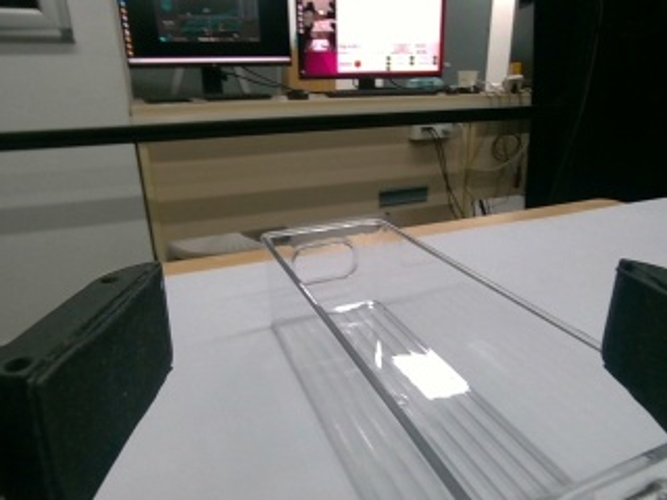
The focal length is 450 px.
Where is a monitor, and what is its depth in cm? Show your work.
Pixel: (367, 40)
Opposite edges: (297, 43), (442, 43)
Size in the image = 442 - 297 = 145 px
Physical size ≈ 59.8 cm
Depth = focal length * physical size / size in the image = 450 * 59.8 / 145 = 185.6 cm
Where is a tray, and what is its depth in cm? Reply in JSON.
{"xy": [472, 405], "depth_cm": 26.3}
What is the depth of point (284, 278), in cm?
31.4
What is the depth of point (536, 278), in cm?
42.9
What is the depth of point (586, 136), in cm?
146.0
